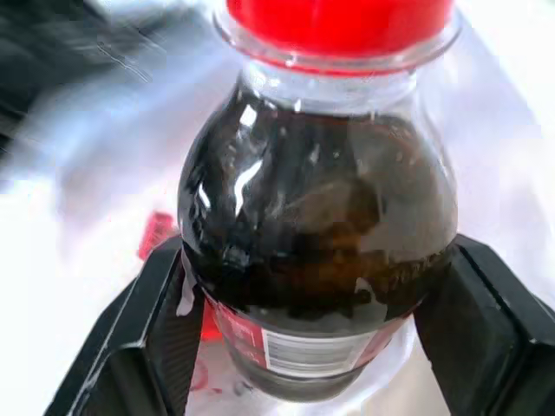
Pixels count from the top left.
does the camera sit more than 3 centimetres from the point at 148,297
yes
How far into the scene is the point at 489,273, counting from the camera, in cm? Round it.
7 centimetres
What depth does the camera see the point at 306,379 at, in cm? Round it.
8 centimetres
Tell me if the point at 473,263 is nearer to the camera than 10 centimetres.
yes
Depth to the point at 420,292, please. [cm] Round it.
7 centimetres
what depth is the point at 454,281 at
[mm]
70 millimetres
